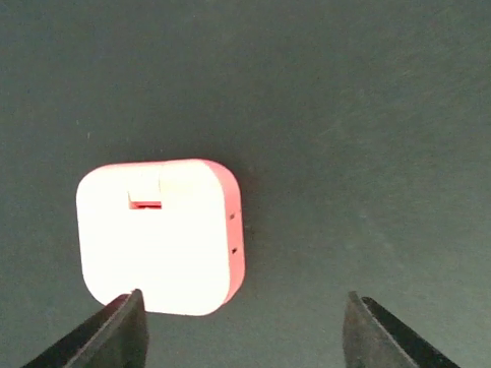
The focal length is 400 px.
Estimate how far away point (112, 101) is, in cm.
16.8
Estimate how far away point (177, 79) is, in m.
0.16
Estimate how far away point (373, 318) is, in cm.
8.1
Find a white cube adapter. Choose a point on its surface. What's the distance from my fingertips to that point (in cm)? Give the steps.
Where the fingertips would meet: at (245, 317), depth ≈ 9.6 cm
White cube adapter: at (162, 233), depth ≈ 14.3 cm
Forward = object depth - fingertip depth = 14.3 - 9.6 = 4.7 cm
Right of the fingertips ≈ -3.0 cm
Down from the fingertips ≈ -1.4 cm
Distance = sqrt(forward^2 + right^2 + down^2) = sqrt(4.7^2 + (-3.0)^2 + (-1.4)^2) = 5.7 cm
